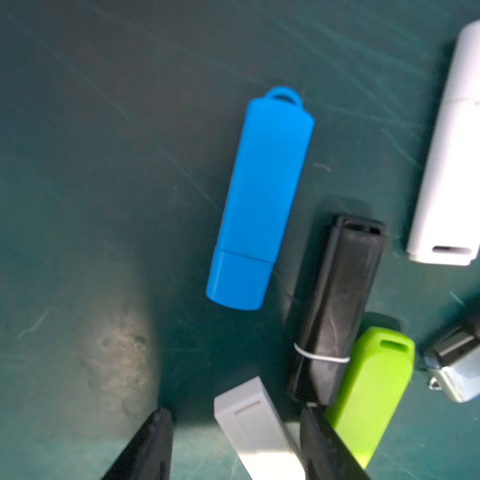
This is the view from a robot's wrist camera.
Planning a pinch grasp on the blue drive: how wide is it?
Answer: 1.7 centimetres
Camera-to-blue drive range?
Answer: 6.7 centimetres
